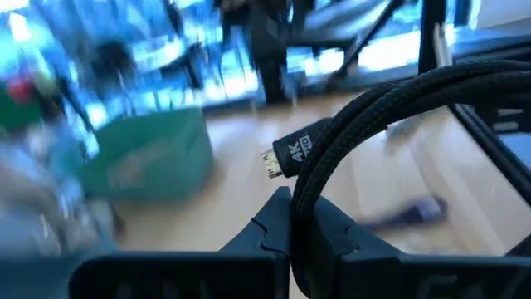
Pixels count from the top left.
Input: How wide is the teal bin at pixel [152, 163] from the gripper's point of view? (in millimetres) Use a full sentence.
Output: The width of the teal bin at pixel [152, 163] is 275 mm.
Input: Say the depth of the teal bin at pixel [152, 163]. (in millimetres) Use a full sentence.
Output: The z-distance from the camera to the teal bin at pixel [152, 163] is 420 mm.
